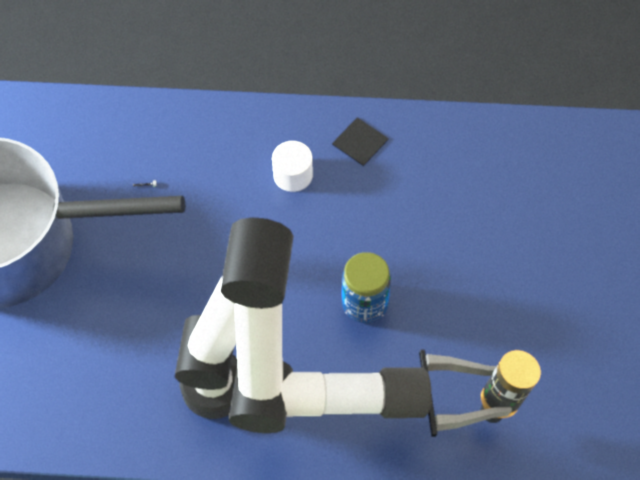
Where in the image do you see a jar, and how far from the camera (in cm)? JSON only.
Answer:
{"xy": [366, 287], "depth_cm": 149.6}

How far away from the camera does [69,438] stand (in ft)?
4.95

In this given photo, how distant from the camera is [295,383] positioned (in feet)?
4.45

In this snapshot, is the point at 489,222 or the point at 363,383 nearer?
the point at 363,383

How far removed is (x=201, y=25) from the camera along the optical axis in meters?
2.68

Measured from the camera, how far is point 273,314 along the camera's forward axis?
122.9 centimetres

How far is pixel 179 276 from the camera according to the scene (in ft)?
5.29

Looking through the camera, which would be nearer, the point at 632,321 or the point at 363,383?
the point at 363,383

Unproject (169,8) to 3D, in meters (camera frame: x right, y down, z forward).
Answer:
(-0.342, -0.526, 2.703)

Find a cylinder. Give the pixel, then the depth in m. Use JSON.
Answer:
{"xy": [292, 166], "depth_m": 1.636}

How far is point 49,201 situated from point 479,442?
0.68 metres

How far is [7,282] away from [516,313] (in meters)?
0.67

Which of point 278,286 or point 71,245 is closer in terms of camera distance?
point 278,286

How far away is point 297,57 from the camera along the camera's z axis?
2.63 m

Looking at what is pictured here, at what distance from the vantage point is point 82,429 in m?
1.51

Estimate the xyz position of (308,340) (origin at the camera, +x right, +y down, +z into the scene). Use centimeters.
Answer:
(-1.5, 13.2, 156.7)

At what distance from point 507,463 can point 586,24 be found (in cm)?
145.2

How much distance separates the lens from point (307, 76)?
261.1 centimetres

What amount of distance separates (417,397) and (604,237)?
0.42m
